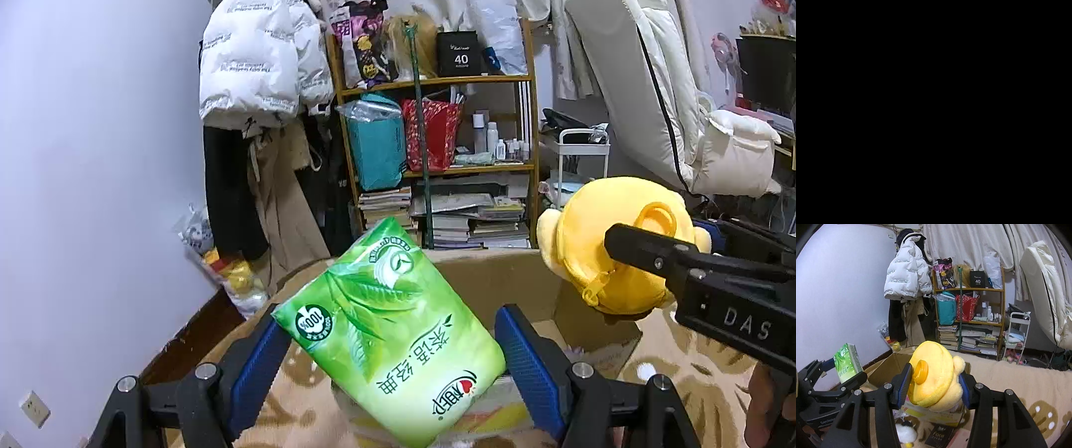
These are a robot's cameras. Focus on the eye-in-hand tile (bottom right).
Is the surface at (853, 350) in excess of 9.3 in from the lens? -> no
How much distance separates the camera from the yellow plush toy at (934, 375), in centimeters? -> roughly 9.4 cm
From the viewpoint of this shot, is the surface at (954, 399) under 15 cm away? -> yes
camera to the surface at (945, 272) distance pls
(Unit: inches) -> roughly 34.6 in
